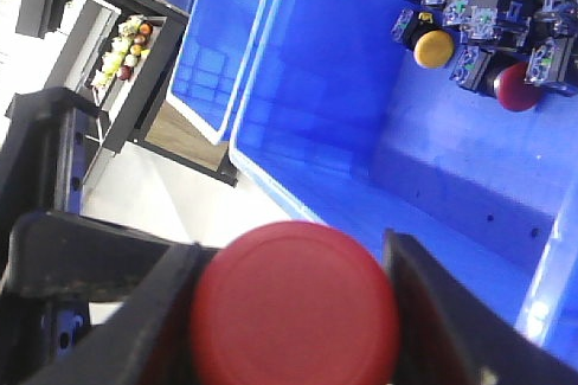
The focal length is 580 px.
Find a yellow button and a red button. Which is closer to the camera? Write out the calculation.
Yellow button: pixel (434, 49), depth ~ 53.0 cm
Red button: pixel (294, 314), depth ~ 8.7 cm
Compare the depths: 8.7 < 53.0
Closer to the camera: red button
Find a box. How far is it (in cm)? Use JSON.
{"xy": [537, 203], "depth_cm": 40.7}
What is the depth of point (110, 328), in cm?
8.3
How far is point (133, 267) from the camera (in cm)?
14.7
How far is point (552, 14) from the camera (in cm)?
40.1
